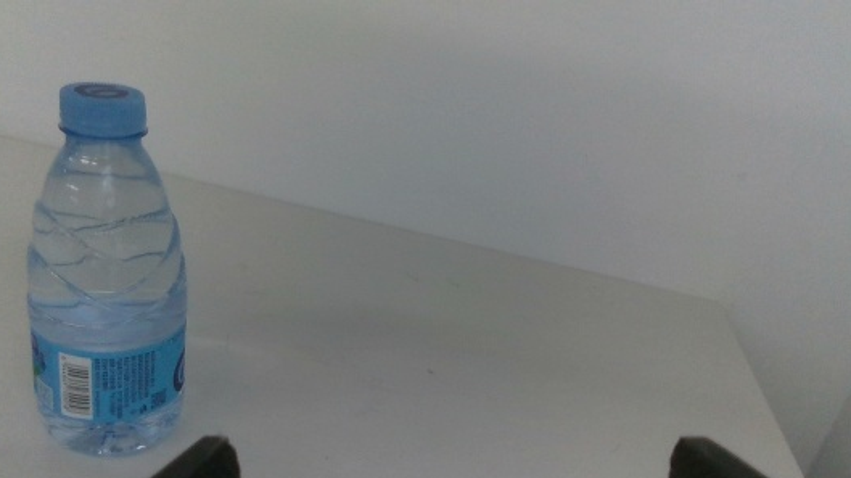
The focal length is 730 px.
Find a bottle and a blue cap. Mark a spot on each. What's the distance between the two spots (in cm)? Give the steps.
Bottle: at (106, 282), depth ≈ 30.6 cm
Blue cap: at (100, 105), depth ≈ 28.3 cm
Difference across the image ≈ 6.9 cm
Depth difference = 30.6 - 28.3 = 2.3 cm
Distance = sqrt(difference across the image^2 + depth difference^2) = sqrt(6.9^2 + 2.3^2) = 7.3 cm
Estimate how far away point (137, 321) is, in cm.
31.8
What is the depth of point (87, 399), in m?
0.325
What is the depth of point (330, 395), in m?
0.419
